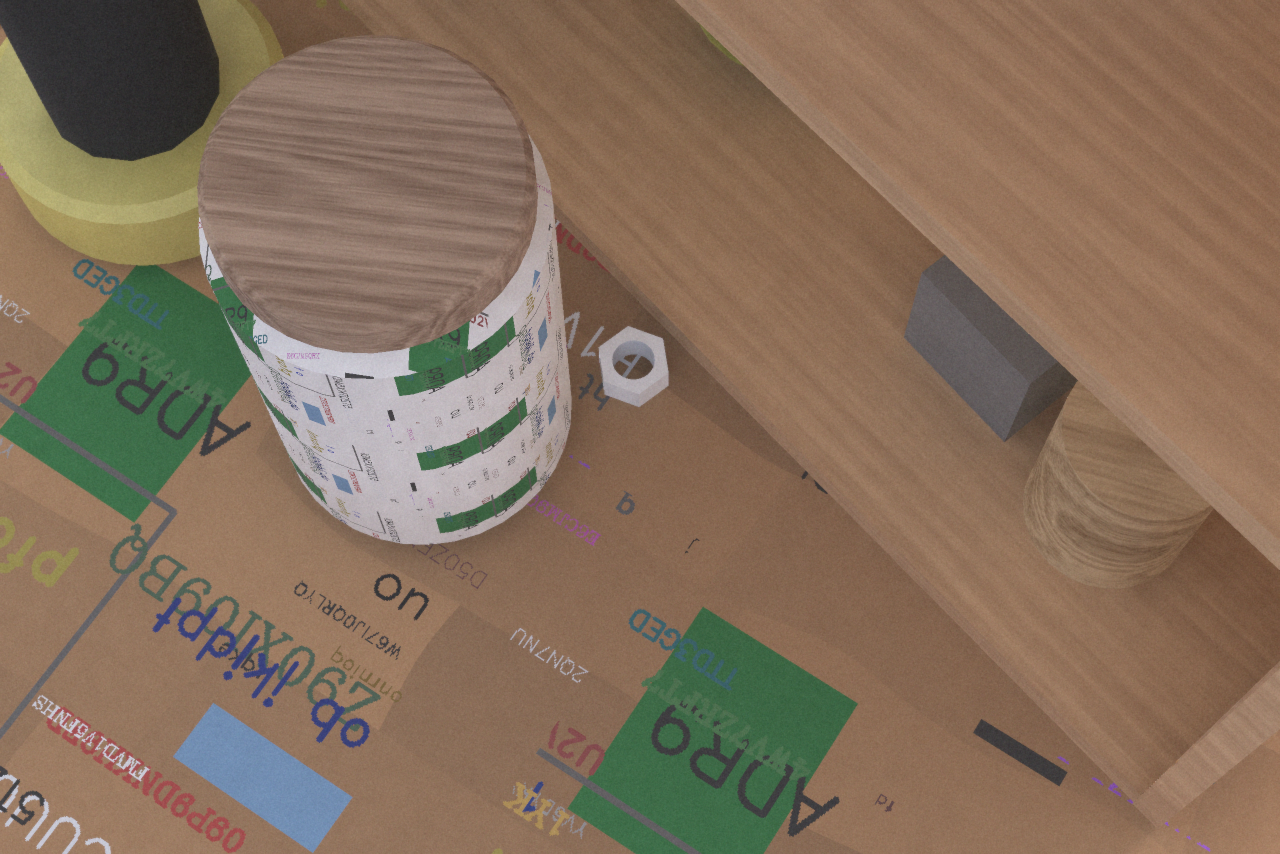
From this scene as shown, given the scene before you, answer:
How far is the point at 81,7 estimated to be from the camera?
0.526m

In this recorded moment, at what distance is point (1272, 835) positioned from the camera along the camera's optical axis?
0.557 m

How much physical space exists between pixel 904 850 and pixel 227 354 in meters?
0.246

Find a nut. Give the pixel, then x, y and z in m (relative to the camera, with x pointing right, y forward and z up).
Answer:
(632, 346), at (-0.002, 0.606, 0.024)

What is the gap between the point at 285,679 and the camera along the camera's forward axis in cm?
57.5

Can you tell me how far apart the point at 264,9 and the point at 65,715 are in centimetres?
23.6

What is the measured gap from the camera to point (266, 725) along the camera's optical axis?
0.570 meters

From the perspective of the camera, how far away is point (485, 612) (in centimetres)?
58.2

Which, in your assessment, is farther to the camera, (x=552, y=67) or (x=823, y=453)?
(x=552, y=67)

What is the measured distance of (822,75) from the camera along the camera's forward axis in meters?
0.432

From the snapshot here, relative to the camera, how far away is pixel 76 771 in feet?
1.855

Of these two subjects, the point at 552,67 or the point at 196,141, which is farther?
the point at 552,67

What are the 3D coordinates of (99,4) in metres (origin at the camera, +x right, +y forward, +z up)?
(-0.140, 0.527, 0.109)

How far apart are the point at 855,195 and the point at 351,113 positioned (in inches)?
7.77

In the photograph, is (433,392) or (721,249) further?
(721,249)

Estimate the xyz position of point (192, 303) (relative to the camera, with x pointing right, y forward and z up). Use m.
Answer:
(-0.136, 0.619, 0.038)

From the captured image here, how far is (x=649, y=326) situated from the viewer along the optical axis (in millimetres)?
615

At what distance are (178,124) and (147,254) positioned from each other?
0.144 feet
